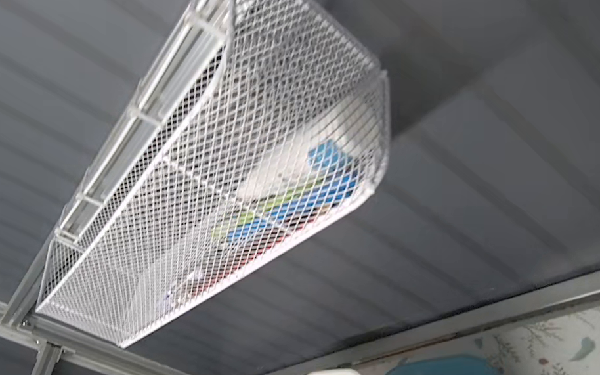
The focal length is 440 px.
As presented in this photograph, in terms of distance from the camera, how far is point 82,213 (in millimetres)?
471

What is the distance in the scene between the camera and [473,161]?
41.3 cm

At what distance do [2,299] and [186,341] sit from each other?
0.35 meters

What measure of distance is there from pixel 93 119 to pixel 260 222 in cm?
20.2

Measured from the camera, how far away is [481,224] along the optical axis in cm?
47.7

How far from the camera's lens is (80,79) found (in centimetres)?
36.2

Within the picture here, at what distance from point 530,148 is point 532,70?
0.247 ft

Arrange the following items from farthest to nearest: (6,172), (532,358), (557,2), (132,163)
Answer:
(532,358) > (6,172) > (132,163) > (557,2)

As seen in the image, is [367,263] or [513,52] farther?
[367,263]

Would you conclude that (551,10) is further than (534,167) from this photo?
No

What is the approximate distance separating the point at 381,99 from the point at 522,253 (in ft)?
1.03

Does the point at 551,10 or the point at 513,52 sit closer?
the point at 551,10

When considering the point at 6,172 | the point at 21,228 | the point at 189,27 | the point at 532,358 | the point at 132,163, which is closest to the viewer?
the point at 189,27

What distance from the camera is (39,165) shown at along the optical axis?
448mm

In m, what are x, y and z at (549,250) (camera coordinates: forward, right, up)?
(0.500, 0.252, -0.065)

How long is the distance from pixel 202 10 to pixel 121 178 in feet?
0.63

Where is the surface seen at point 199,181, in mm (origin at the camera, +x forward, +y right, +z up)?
(248, -59, 2)

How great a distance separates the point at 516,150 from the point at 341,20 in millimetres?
185

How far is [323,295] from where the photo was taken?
2.017ft

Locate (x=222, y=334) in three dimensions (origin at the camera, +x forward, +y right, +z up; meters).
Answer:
(0.750, -0.140, -0.245)

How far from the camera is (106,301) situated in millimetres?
398

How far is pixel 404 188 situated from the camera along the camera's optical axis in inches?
17.53

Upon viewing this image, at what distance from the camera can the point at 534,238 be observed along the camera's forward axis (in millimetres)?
486
